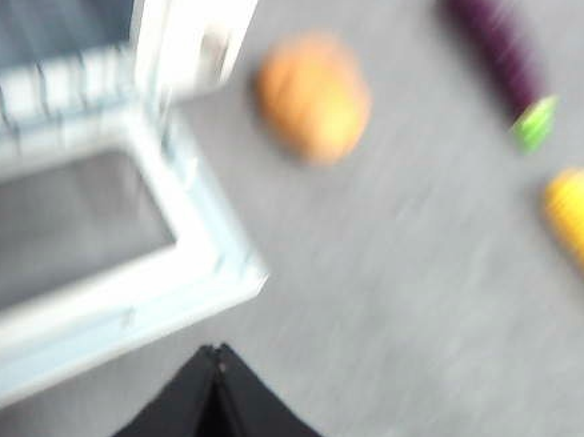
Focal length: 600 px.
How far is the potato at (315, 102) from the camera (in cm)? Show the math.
Real span ≈ 9.2 cm
Edges: (285, 42), (343, 156)
Apparent span = √((343 - 285)² + (156 - 42)²) = 128 px
Distance = focal length × real span / apparent span = 600 × 9.2 / 128 = 43.1 cm
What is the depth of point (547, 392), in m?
0.426
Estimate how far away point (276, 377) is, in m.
0.389
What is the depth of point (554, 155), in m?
0.520
